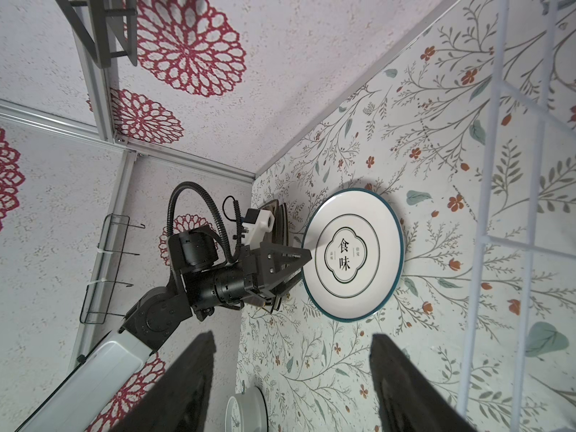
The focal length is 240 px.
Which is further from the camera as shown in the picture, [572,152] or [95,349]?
[95,349]

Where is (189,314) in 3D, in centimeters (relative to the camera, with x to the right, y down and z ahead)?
(-13.9, 13.0, 35.0)

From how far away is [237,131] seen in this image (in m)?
0.646

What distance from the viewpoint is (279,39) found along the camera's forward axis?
0.403 meters

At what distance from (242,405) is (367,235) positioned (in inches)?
17.09

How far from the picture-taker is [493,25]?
247 millimetres

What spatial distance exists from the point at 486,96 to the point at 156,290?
1.527 feet

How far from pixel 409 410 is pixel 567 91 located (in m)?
0.276

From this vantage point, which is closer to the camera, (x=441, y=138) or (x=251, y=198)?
(x=441, y=138)

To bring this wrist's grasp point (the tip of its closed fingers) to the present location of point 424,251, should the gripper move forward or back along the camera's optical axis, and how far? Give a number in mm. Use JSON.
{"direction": "forward", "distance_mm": 180}

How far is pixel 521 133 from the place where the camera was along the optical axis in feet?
0.702

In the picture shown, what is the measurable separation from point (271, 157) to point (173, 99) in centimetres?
30.3

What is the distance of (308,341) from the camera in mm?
433

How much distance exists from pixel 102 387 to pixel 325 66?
0.562 m

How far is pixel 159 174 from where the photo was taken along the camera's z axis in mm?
750

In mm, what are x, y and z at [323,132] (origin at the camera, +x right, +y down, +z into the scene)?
(74, -161, 494)

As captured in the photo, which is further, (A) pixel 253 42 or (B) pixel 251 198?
(B) pixel 251 198

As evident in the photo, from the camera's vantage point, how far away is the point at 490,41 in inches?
9.74

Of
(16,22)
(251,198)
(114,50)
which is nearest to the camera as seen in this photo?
(114,50)

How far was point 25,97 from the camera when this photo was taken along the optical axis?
0.563 metres

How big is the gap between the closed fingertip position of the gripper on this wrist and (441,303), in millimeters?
228

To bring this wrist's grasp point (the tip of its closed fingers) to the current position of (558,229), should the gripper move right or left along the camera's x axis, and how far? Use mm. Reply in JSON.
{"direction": "right", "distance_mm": 212}

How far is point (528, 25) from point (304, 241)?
388 mm

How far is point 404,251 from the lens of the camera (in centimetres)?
29.4

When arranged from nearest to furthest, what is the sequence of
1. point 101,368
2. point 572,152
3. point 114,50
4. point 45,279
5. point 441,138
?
1. point 572,152
2. point 441,138
3. point 101,368
4. point 114,50
5. point 45,279

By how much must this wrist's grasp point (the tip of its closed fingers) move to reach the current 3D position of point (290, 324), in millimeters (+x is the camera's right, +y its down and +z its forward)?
(5, 155, 393)

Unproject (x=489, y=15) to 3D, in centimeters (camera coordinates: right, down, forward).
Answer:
(21.9, -20.4, 25.2)
